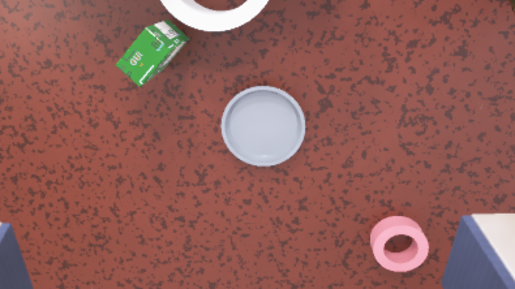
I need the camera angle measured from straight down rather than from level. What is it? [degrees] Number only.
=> 19
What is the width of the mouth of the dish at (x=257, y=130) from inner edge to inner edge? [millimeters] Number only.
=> 72
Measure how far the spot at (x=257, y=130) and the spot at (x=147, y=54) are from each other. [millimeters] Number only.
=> 139
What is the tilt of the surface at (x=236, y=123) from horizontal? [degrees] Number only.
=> 2
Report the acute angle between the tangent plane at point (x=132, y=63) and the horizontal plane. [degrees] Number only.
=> 0
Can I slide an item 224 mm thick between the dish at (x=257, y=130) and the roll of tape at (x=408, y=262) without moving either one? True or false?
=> false
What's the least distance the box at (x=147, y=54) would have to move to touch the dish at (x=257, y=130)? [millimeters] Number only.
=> 66
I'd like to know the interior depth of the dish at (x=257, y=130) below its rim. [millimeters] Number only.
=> 9
